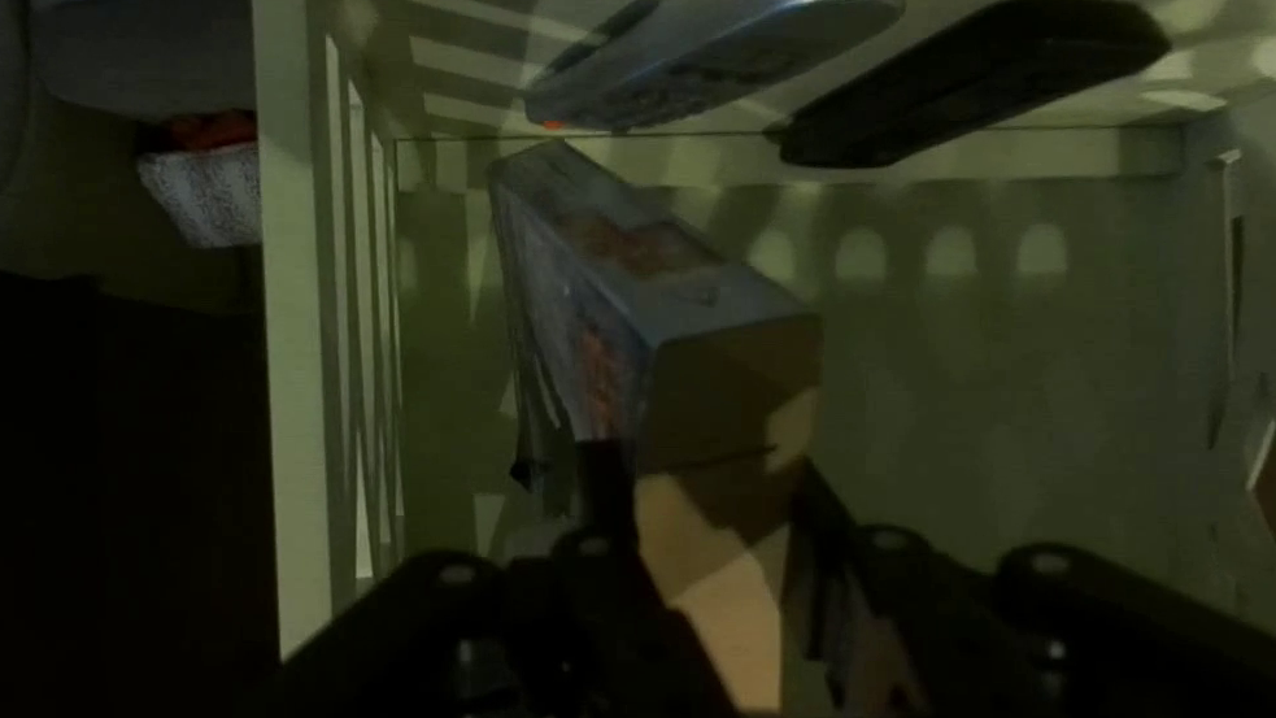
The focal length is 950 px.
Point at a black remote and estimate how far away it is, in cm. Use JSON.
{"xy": [1040, 47], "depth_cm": 28.4}
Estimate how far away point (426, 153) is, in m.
0.423
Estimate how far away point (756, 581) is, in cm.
15.6
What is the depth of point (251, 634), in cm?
240.8
